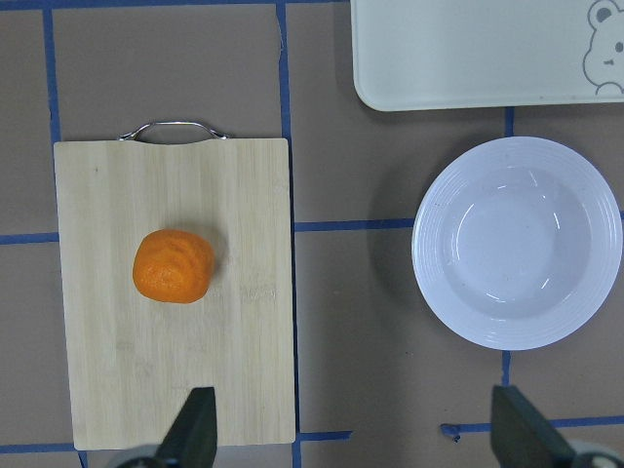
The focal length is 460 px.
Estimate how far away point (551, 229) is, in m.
0.50
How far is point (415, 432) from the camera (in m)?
0.53
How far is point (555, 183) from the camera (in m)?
0.48
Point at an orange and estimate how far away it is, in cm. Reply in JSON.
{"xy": [174, 266], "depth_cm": 42.4}
